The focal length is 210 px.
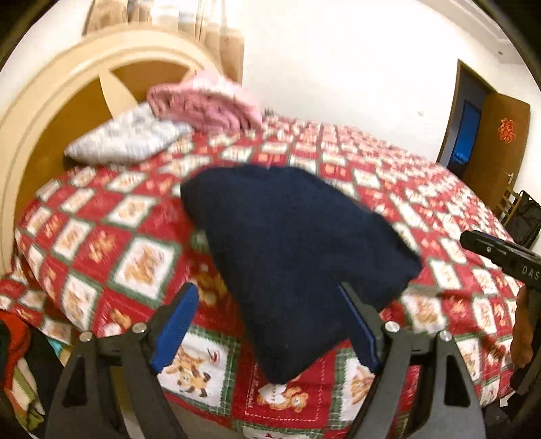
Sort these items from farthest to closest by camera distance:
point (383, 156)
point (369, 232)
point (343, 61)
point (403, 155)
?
point (343, 61) → point (403, 155) → point (383, 156) → point (369, 232)

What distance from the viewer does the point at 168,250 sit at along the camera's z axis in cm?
25.3

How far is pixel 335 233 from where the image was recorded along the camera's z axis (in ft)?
0.769

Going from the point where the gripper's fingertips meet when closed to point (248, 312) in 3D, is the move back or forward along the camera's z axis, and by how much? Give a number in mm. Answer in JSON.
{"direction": "forward", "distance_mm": 30}

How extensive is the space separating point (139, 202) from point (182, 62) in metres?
0.989

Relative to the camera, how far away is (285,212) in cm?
24.1

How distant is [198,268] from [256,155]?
1.418 feet

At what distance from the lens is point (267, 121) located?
1085 mm

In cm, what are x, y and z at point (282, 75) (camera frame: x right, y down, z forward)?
(18.2, -155.1, 164.5)

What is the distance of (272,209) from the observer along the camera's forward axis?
23.6 cm

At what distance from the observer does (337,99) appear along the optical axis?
1.756 metres

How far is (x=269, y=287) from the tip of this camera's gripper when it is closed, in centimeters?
4.1

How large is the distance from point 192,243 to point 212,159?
34.1 cm

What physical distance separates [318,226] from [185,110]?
0.771 meters

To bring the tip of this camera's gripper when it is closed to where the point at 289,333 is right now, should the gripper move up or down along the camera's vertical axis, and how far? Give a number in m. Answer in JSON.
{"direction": "down", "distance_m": 0.045}

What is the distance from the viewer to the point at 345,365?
0.552ft

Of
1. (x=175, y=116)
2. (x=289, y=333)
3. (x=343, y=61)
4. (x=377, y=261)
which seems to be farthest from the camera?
(x=343, y=61)

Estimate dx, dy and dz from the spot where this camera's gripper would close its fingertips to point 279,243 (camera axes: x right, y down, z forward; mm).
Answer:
(15, -21, 73)

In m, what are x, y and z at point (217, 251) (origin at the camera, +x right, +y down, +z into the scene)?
(-0.044, 0.020, 0.194)

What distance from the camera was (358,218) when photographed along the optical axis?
258 millimetres

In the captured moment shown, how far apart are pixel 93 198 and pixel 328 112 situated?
2.191 meters

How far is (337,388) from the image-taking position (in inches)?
6.02

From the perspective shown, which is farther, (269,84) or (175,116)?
(269,84)

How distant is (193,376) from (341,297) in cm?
16.4

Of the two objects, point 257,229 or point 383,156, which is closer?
point 257,229

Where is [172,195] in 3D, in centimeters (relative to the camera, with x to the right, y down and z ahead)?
(-16.7, -6.3, 34.6)

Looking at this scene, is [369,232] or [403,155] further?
[403,155]
